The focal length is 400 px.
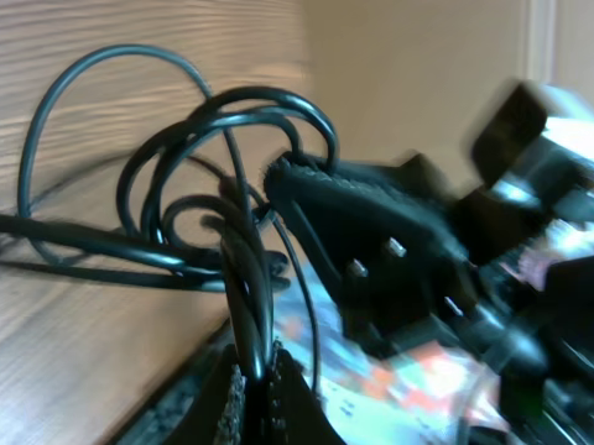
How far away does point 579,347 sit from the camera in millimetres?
215

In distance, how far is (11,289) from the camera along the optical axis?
350mm

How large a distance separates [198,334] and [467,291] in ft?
1.595

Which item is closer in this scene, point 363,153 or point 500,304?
point 500,304

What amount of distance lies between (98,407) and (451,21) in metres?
0.831

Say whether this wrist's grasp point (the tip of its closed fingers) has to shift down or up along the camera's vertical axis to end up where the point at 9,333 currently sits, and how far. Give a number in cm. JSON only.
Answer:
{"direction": "down", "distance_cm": 6.9}

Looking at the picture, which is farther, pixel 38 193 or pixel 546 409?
pixel 38 193

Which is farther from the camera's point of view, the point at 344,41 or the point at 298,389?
the point at 344,41

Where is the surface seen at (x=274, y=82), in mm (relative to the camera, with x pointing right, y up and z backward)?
(-45, 268, -766)

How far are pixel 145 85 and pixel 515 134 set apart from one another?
44.0 cm

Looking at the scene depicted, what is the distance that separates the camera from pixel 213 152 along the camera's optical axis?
605mm

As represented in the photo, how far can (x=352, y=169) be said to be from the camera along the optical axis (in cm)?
17.9

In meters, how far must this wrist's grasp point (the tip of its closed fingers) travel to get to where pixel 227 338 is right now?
0.542

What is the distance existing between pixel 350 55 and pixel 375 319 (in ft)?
2.536

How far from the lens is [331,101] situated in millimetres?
907

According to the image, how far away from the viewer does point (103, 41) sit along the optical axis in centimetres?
43.0

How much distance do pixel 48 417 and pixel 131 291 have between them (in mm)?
154

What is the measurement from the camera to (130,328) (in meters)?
0.473

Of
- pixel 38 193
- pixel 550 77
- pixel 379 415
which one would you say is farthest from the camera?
pixel 550 77

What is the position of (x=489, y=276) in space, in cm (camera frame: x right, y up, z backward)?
(8.3, -2.3, -18.2)

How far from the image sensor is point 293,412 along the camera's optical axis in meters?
0.063

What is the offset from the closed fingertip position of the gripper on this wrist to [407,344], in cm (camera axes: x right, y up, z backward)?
(5.9, -2.1, -9.1)

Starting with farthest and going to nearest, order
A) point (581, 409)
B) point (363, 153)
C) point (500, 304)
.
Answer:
1. point (363, 153)
2. point (581, 409)
3. point (500, 304)

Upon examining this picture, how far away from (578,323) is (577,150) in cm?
9.6

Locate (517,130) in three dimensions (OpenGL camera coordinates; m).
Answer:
(0.090, 0.038, -0.172)

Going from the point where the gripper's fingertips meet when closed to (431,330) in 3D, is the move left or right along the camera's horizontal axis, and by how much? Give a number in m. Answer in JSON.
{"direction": "right", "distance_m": 0.068}

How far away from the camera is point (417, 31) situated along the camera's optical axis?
0.784 m
